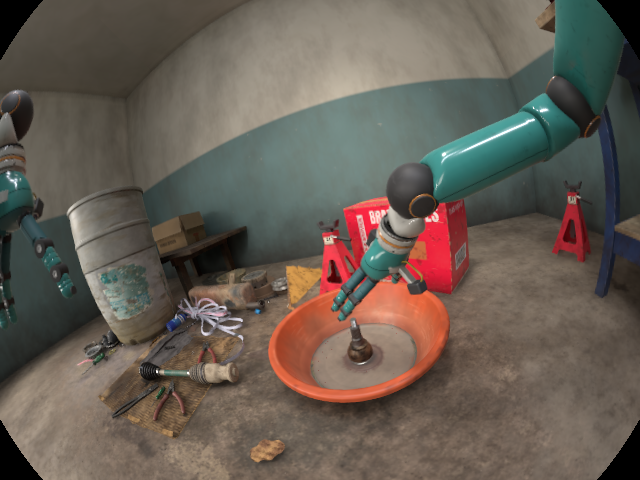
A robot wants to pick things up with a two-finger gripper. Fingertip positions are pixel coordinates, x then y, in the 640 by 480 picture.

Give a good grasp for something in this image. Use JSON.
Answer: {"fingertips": [[254, 442], [280, 460]]}

